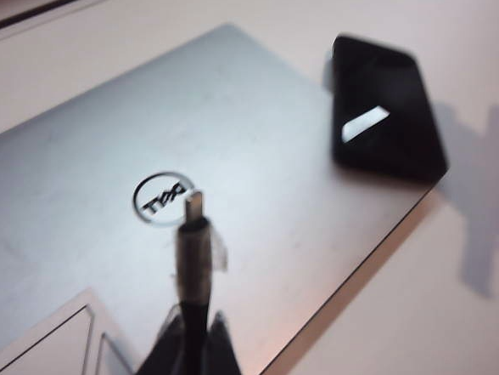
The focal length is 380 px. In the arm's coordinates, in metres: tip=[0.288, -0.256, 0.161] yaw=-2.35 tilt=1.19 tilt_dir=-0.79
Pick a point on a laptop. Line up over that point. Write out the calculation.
Laptop: pixel (84, 216)
Spot straight below the gripper: below the picture
Offset right in the picture ≈ -0.080 m
Offset up in the picture ≈ 0.097 m
Picture right, in the arm's axes = (cos(yaw), sin(yaw)) = (cos(-2.35), sin(-2.35)) = (-0.703, -0.711)
Picture up, in the arm's axes = (-sin(yaw), cos(yaw)) = (0.711, -0.703)
Move = offset right × picture right + offset up × picture up = -0.080 × (-0.703, -0.711) + 0.097 × (0.711, -0.703) = (0.125, -0.011) m
New position = tip + move = (0.288, -0.256) + (0.125, -0.011) = (0.413, -0.267) m
Length of the move = √(0.125² + (-0.011)²) = 0.125 m
Lined up before the move (within 0.02 m)? 0.125 ≥ 0.02, so no
